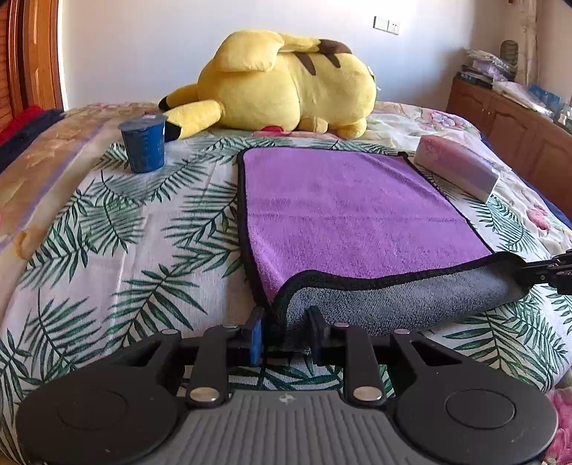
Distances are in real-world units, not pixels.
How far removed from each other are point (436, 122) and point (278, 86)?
0.644m

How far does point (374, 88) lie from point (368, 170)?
0.970 feet

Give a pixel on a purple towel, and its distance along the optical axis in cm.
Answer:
(341, 211), 28.5 cm

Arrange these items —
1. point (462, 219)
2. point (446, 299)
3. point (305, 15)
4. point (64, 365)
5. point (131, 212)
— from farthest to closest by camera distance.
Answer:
point (305, 15) > point (462, 219) > point (131, 212) > point (446, 299) > point (64, 365)

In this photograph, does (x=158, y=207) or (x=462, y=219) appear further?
(x=462, y=219)

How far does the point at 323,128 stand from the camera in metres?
0.562

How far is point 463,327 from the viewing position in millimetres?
183

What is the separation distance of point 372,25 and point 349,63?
1.159m

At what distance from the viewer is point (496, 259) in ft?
0.734

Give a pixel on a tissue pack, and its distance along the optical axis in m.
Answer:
(460, 166), 0.390 m

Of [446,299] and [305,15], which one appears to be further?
[305,15]

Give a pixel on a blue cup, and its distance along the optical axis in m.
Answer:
(144,144), 0.302 m

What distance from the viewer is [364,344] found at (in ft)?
0.276

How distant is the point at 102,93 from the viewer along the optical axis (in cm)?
121.5

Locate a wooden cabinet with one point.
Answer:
(515, 118)

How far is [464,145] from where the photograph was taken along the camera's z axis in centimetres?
41.1

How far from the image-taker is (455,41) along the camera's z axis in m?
1.249

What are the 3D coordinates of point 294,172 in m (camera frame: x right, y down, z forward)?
(0.011, -0.076, 0.346)

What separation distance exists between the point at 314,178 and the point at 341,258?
0.140 metres

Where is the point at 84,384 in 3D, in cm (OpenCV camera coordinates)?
(-5.5, 4.0, 5.1)

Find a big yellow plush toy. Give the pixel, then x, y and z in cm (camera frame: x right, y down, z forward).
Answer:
(285, 85), at (-0.2, -29.1, 49.0)

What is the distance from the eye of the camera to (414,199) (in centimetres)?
32.9
